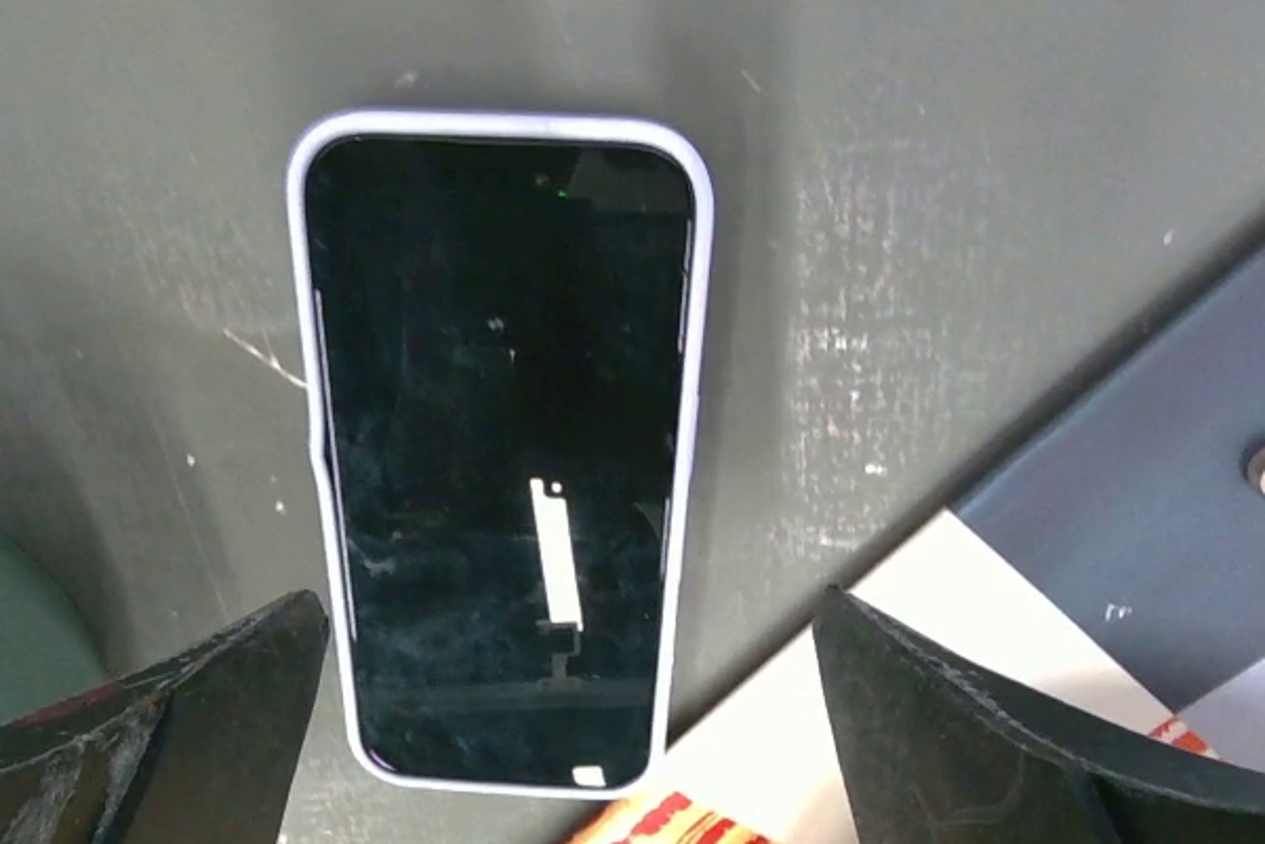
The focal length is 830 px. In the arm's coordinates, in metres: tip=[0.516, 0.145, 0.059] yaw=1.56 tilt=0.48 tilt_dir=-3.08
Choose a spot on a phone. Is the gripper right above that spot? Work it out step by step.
Phone: at (497, 447)
Spot straight below the gripper: (577, 544)
Offset right in the image ≈ -0.016 m
Offset up in the image ≈ 0.022 m
Image right, in the arm's axes = (cos(yaw), sin(yaw)) = (cos(1.56), sin(1.56)) = (0.011, 1.000)
Image up, in the arm's axes = (-sin(yaw), cos(yaw)) = (-1.000, 0.011)
Move = offset right × image right + offset up × image up = -0.016 × (0.011, 1.000) + 0.022 × (-1.000, 0.011) = (-0.022, -0.016) m
Target = tip + move = (0.516, 0.145) + (-0.022, -0.016) = (0.494, 0.129) m
Distance to move = √((-0.022)² + (-0.016)²) = 0.027 m
Lined up (within 0.02 m)? 0.027 ≥ 0.02, so no
